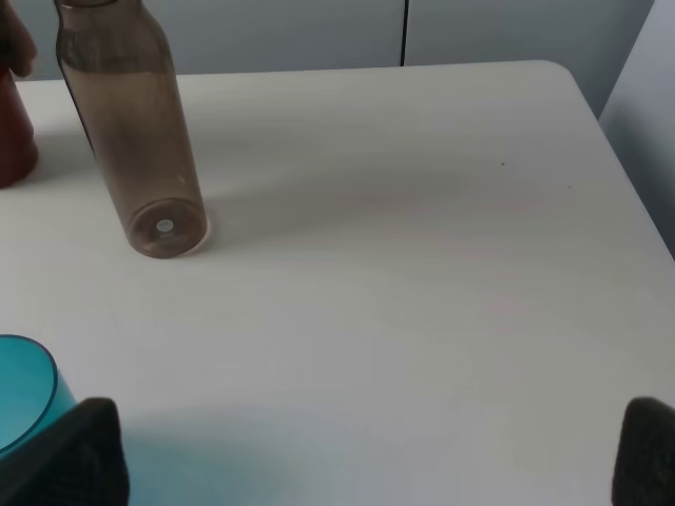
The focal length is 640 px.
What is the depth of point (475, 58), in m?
0.784
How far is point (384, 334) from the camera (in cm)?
43.3
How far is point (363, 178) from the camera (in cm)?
53.8
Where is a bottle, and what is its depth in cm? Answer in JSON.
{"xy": [113, 55], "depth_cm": 34.1}
